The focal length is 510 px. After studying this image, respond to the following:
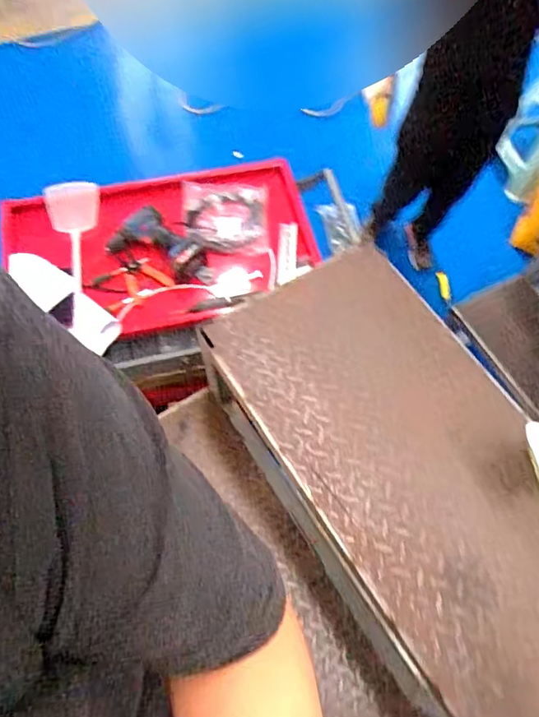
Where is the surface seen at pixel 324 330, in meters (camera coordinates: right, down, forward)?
(0.105, -0.052, 0.966)

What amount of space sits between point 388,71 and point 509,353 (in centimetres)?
103.5

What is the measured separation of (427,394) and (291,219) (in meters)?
0.613

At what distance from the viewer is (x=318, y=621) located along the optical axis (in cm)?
101.8

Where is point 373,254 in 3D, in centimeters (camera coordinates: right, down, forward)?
(20.7, -20.7, 101.1)

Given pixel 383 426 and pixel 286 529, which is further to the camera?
pixel 286 529

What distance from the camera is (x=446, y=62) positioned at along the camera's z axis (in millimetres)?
1785

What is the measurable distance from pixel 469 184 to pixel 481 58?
0.505m

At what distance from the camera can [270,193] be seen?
1.346m

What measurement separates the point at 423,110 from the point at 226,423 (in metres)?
1.526

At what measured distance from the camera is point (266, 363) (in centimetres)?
91.6

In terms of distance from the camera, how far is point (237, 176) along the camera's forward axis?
1.321 meters

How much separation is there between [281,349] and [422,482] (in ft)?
1.104

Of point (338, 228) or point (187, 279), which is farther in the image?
point (338, 228)

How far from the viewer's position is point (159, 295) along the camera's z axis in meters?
1.211

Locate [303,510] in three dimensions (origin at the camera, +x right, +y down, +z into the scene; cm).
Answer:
(7.3, 32.7, 109.3)

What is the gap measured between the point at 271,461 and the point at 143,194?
0.756 meters

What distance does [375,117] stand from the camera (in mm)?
2031

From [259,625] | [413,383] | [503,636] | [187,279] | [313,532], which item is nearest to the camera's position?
[259,625]

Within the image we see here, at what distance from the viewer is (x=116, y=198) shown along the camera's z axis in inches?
52.06

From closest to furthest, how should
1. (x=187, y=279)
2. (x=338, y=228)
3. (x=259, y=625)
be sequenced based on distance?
(x=259, y=625)
(x=187, y=279)
(x=338, y=228)

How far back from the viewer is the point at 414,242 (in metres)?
2.431
